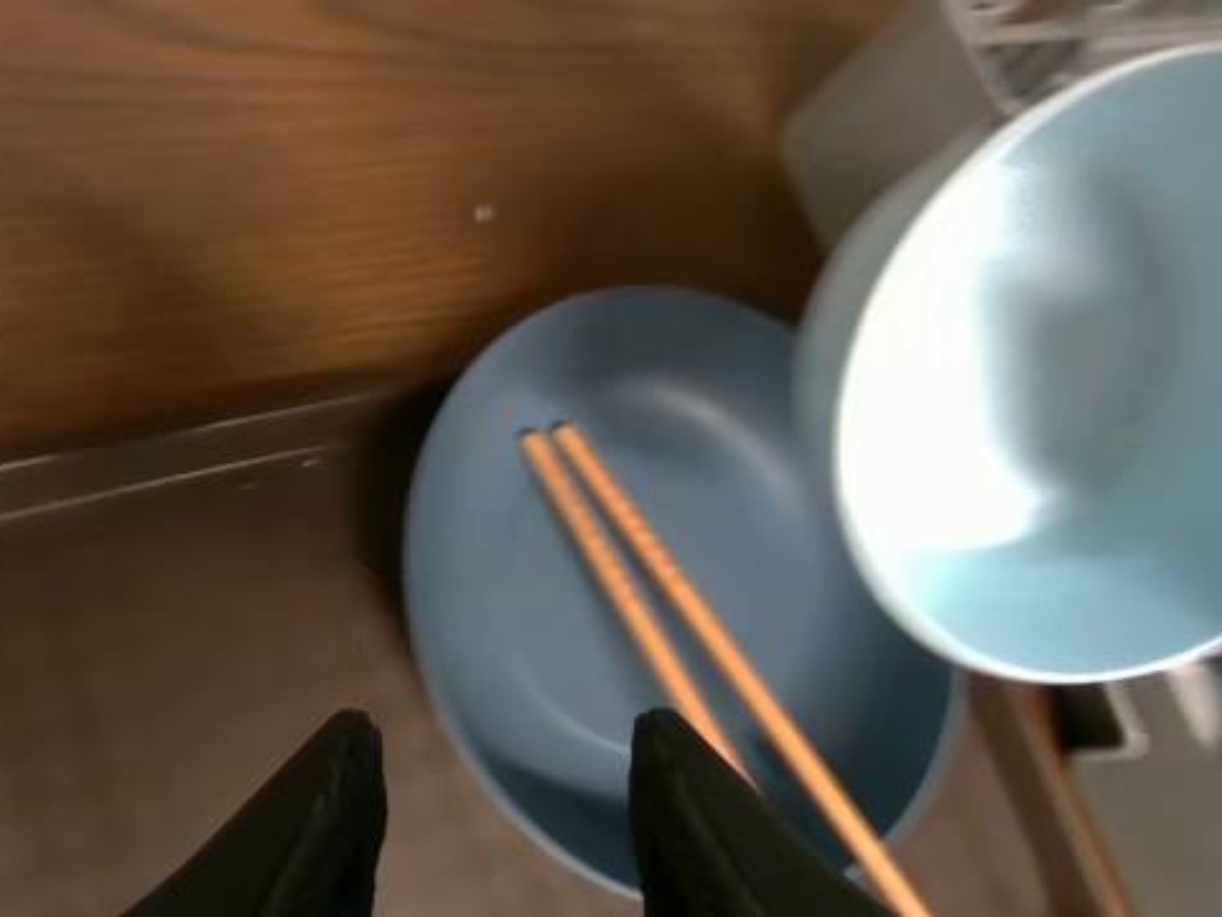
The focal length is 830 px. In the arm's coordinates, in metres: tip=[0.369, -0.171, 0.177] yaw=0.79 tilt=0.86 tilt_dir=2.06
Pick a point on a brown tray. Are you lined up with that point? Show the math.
Brown tray: pixel (47, 645)
Going straight down, the gripper lands at: (304, 757)
Gap right in the picture ≈ -0.078 m
Gap up in the picture ≈ 0.030 m
Picture right, in the arm's axes = (cos(yaw), sin(yaw)) = (cos(0.79), sin(0.79)) = (0.704, 0.710)
Picture up, in the arm's axes = (-sin(yaw), cos(yaw)) = (-0.710, 0.704)
Move = gap right × picture right + gap up × picture up = -0.078 × (0.704, 0.710) + 0.030 × (-0.710, 0.704) = (-0.076, -0.034) m
New position = tip + move = (0.369, -0.171) + (-0.076, -0.034) = (0.293, -0.205) m
Length of the move = √((-0.076)² + (-0.034)²) = 0.083 m
Lined up (within 0.02 m)? 0.083 ≥ 0.02, so no
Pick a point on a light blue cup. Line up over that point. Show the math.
Light blue cup: pixel (1055, 383)
Going straight down, the gripper lands at: (304, 757)
Gap right in the picture ≈ 0.152 m
Gap up in the picture ≈ 0.084 m
Picture right, in the arm's axes = (cos(yaw), sin(yaw)) = (cos(0.79), sin(0.79)) = (0.704, 0.710)
Picture up, in the arm's axes = (-sin(yaw), cos(yaw)) = (-0.710, 0.704)
Move = gap right × picture right + gap up × picture up = 0.152 × (0.704, 0.710) + 0.084 × (-0.710, 0.704) = (0.047, 0.167) m
New position = tip + move = (0.369, -0.171) + (0.047, 0.167) = (0.416, -0.004) m
Length of the move = √(0.047² + 0.167²) = 0.173 m
Lined up already (within 0.02 m)? 0.173 ≥ 0.02, so no
